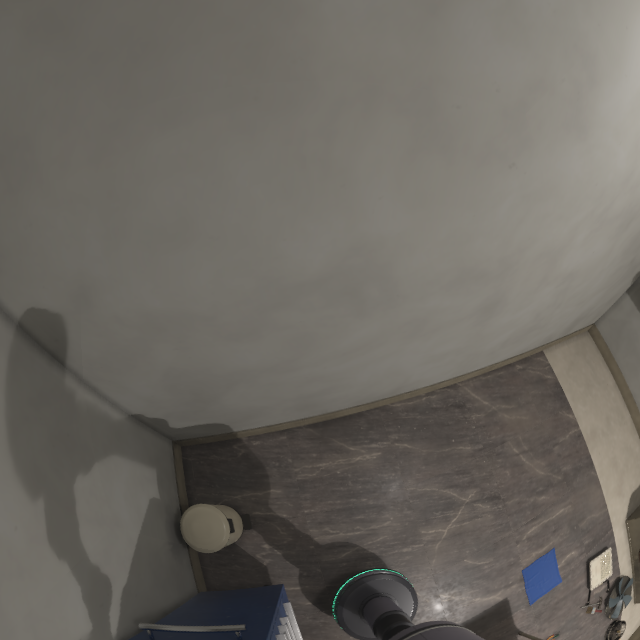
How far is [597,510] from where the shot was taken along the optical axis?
1.331m

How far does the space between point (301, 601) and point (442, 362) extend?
61.93 inches

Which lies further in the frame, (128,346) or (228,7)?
(128,346)

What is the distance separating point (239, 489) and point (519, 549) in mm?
1866

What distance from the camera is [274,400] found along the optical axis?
53.09 inches

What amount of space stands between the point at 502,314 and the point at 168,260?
53.22 inches

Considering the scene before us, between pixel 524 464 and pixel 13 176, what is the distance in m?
2.682

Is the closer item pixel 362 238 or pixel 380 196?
pixel 380 196

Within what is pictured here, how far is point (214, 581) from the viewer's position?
1198 mm

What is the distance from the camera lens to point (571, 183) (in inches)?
24.75

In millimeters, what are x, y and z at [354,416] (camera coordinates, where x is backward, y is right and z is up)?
(-1839, 217, -606)

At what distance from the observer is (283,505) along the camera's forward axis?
1.507m

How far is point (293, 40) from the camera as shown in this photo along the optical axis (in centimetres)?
29.7

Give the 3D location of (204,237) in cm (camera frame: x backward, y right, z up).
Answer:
(-55.1, -22.6, 16.1)

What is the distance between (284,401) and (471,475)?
1.313 metres

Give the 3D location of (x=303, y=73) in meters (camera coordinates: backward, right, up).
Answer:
(-0.344, -0.024, 0.361)

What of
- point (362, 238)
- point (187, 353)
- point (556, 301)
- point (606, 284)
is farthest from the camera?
point (606, 284)

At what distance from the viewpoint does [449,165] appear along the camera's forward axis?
1.766ft

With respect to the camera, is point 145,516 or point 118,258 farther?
point 145,516

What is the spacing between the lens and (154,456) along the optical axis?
1267 mm

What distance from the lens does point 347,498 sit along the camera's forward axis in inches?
60.84

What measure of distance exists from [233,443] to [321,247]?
1.482 m

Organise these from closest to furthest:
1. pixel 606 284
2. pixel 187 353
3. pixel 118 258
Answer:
pixel 118 258 < pixel 187 353 < pixel 606 284
